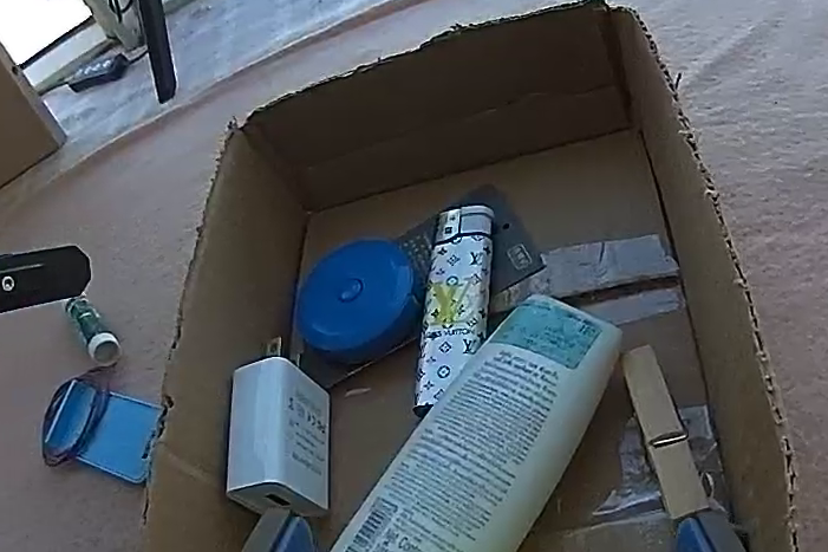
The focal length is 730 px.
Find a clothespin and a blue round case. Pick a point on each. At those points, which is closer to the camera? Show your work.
Clothespin: pixel (665, 432), depth ≈ 20.6 cm
Blue round case: pixel (354, 302), depth ≈ 26.4 cm
Depths: 20.6 < 26.4
Closer: clothespin
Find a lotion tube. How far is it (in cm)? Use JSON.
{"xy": [488, 437], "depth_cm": 20.3}
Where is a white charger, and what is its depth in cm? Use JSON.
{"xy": [281, 432], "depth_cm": 22.7}
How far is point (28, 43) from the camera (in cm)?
56.1
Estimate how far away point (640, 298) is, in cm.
24.6
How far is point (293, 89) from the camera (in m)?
0.40
